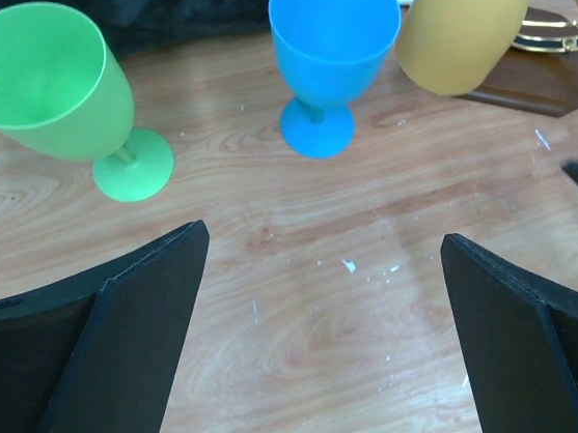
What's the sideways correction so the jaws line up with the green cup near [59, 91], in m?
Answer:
Left: 0.198 m.
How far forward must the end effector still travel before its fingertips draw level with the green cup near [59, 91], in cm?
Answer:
15.8 cm.
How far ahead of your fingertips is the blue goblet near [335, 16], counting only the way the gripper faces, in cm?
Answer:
21.1 cm.
